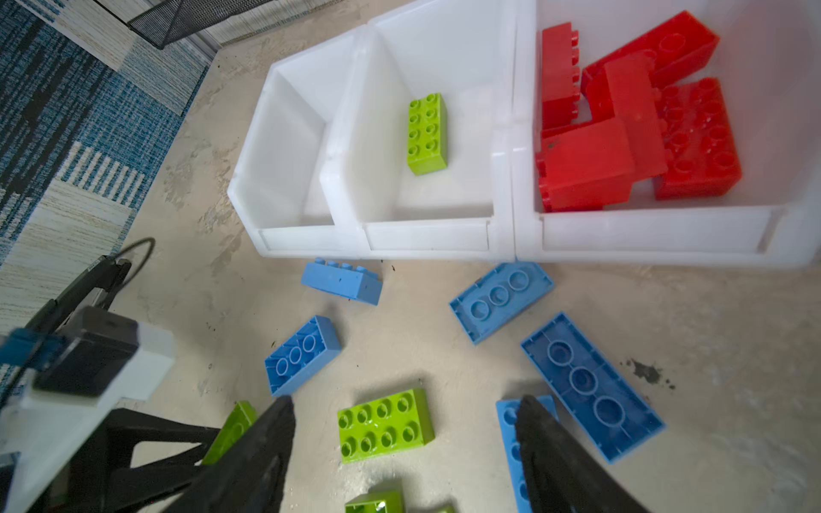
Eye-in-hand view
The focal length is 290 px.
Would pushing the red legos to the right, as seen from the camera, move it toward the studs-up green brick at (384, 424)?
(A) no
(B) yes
A
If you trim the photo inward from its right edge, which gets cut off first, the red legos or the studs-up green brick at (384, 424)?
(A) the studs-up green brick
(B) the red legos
B
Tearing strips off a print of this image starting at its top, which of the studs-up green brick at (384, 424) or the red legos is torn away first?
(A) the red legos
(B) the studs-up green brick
A
